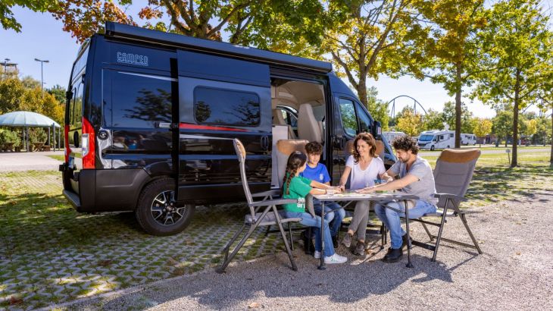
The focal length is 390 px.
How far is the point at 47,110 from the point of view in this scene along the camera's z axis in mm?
40906

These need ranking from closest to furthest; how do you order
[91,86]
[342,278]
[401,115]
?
1. [342,278]
2. [91,86]
3. [401,115]

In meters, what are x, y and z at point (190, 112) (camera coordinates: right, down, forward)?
(-1.13, -0.56, 5.13)

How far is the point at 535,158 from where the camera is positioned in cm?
2814

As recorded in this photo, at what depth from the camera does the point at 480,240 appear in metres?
5.30

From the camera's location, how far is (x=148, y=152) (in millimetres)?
4934

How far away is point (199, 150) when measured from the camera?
5211mm

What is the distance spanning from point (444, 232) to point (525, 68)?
1644 cm

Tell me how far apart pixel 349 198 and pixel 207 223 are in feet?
9.96

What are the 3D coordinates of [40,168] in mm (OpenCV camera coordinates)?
(-9456, 501, 15672)

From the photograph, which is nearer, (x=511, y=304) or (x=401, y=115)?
(x=511, y=304)

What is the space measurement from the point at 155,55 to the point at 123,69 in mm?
447

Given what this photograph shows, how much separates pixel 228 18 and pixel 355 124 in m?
4.67

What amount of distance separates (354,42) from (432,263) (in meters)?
11.4

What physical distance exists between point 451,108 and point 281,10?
56925 mm

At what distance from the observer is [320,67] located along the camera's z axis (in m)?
6.58

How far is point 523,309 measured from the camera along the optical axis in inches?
125

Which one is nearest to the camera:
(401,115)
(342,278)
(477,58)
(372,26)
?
(342,278)

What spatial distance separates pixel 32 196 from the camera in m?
8.83

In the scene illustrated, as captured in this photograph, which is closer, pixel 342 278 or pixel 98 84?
pixel 342 278

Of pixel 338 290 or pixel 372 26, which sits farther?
pixel 372 26

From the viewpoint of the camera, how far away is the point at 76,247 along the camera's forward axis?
4.84 m

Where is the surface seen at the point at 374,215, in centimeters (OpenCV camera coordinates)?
(183, 111, 730)
